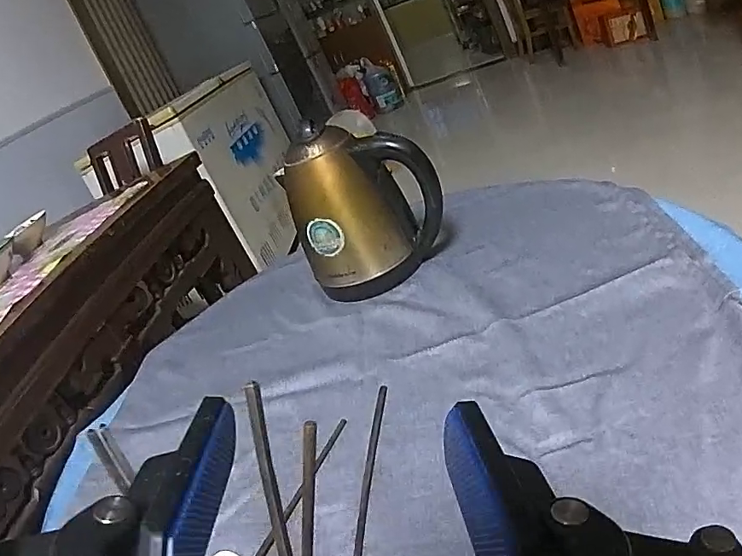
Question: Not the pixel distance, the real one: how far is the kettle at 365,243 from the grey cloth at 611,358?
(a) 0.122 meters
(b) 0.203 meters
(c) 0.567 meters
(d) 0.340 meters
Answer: d

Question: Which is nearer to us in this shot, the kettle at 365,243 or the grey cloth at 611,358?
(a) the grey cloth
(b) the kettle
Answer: a

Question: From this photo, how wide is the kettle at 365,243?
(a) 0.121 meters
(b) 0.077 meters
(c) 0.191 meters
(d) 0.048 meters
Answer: c

